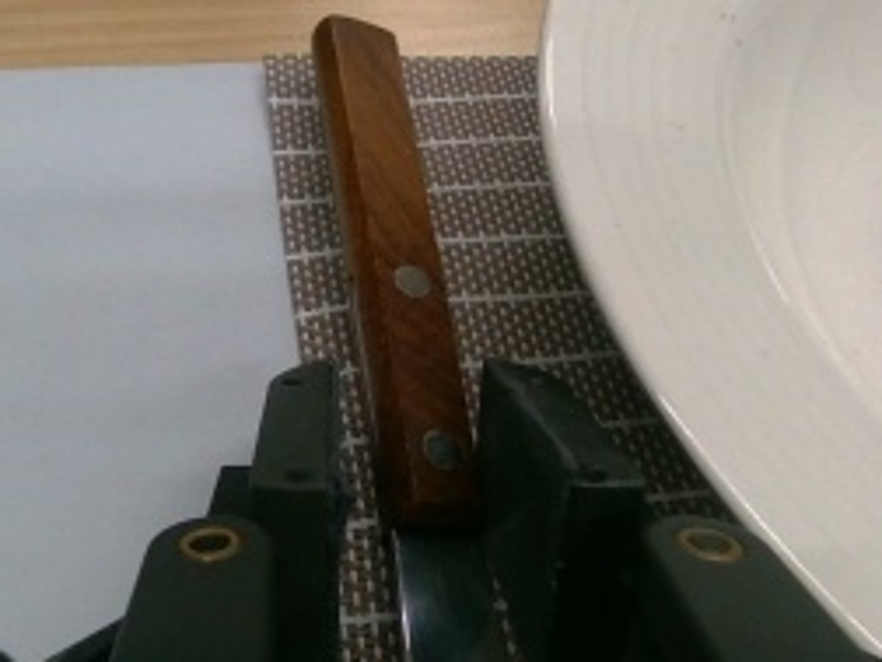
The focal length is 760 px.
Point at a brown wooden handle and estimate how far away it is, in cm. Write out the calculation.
Pixel: (397, 295)
Edges: (350, 280), (437, 268)
Apparent span = √((437 − 350)² + (280 − 268)²) = 88 px
Actual span ≈ 1.2 cm
Depth = focal length × actual span / apparent span = 760 × 1.2 / 88 = 10.4 cm
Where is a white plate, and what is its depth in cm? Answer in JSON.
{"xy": [855, 264], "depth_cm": 12.7}
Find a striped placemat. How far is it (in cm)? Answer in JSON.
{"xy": [502, 246], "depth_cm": 13.5}
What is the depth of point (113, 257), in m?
0.13
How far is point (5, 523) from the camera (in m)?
0.11
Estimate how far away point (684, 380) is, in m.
0.08
